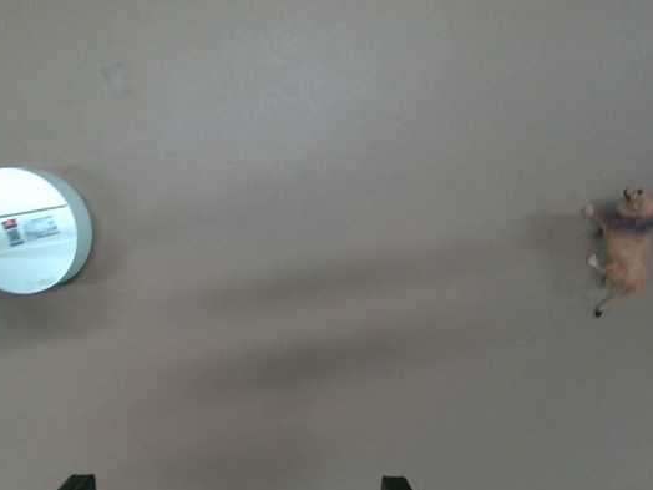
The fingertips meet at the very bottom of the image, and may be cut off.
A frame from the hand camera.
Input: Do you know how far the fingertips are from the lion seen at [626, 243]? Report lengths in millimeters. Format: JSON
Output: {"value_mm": 434}
